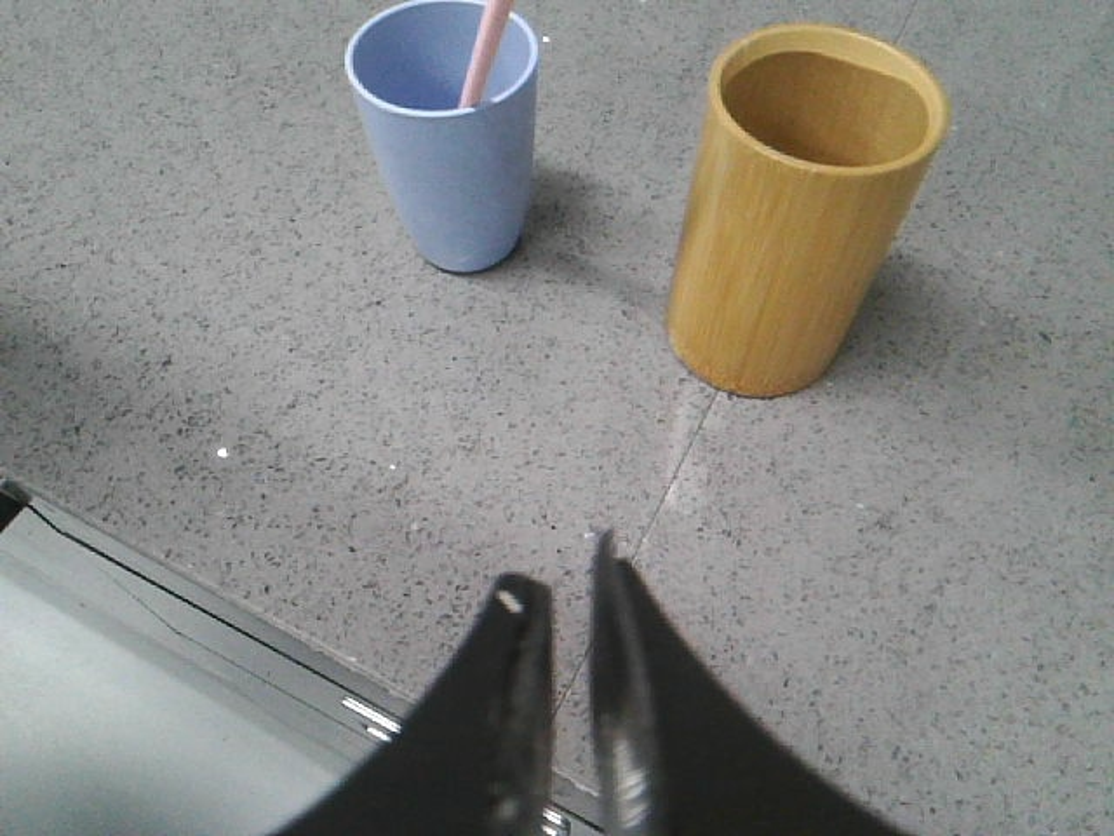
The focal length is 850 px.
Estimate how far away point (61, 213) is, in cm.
44.9
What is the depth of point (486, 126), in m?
0.337
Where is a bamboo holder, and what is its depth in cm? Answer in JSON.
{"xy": [825, 122], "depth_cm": 34.3}
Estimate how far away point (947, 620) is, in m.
0.328
